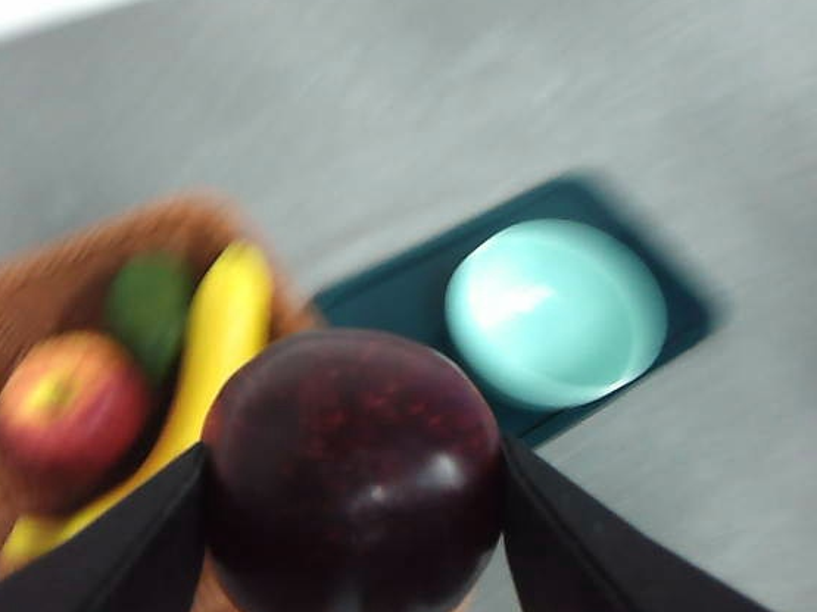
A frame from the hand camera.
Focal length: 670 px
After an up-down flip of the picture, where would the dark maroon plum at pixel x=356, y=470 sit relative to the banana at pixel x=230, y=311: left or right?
Right
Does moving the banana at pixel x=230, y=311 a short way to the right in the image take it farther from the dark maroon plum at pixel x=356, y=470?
No
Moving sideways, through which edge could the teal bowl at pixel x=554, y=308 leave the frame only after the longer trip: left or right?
Left
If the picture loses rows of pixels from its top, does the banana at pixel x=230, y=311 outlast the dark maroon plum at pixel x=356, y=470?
No
